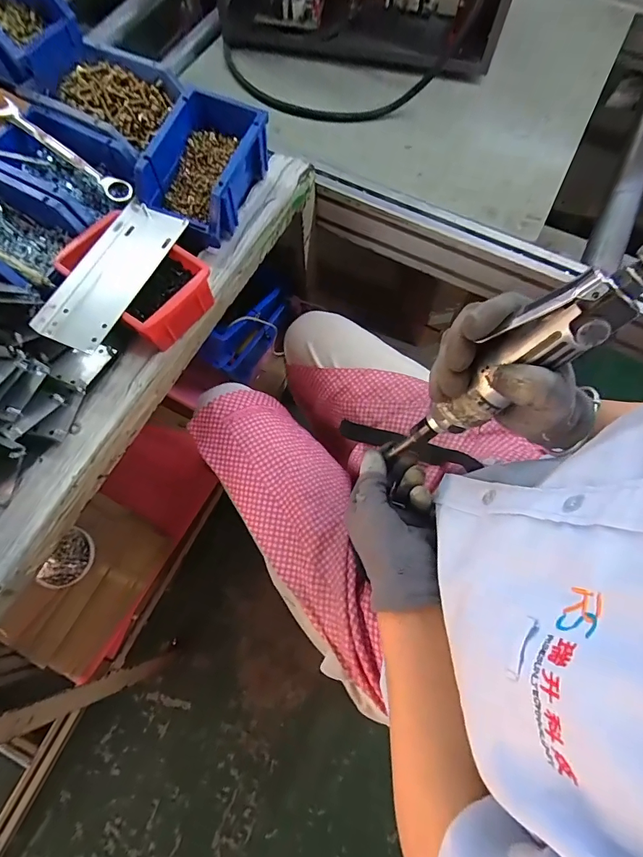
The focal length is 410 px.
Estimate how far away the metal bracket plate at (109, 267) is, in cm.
42.8
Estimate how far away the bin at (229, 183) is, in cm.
49.5
